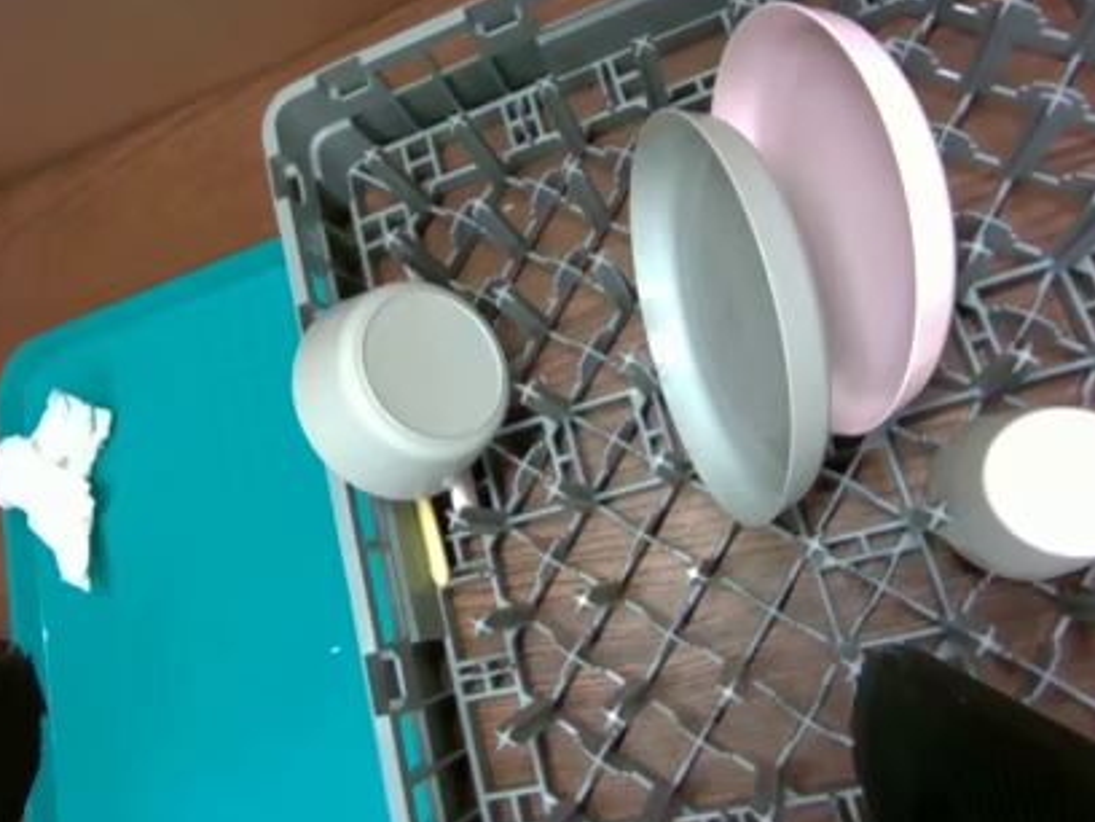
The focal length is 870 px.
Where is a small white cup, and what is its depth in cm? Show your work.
Pixel: (1048, 484)
Edges: (1044, 409), (1044, 576)
Size in the image = 576 - 409 = 167 px
Physical size ~ 6.8 cm
Depth = focal length * physical size / size in the image = 870 * 6.8 / 167 = 35.4 cm
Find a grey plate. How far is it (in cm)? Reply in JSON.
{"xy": [717, 253], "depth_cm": 39.6}
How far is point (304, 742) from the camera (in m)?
0.535
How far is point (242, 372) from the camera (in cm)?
60.6
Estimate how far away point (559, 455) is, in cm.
50.3
